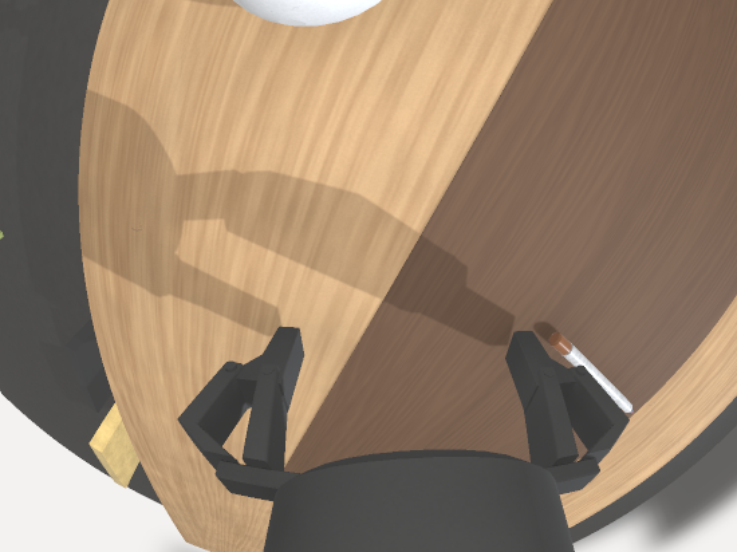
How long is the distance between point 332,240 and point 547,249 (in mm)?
84

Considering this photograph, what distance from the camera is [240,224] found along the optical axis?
119 mm

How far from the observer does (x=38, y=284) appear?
1210 millimetres

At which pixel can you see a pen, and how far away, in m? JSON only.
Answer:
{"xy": [579, 359], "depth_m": 0.133}

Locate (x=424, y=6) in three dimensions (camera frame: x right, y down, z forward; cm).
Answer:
(1.6, -8.6, 7.8)

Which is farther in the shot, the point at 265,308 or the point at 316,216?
the point at 265,308

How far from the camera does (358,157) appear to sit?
10.5cm

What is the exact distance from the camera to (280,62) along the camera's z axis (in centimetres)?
9.0

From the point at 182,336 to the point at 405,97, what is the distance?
0.501 feet

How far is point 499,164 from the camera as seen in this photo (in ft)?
0.33

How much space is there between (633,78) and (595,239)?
69mm

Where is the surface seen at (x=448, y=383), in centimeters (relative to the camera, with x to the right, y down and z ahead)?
(3.9, 5.4, 15.3)

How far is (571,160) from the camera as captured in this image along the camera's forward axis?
0.10 m

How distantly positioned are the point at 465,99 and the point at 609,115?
0.186ft

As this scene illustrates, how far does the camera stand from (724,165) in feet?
0.27

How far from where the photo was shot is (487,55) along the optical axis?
84 millimetres

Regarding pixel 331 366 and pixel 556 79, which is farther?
pixel 331 366
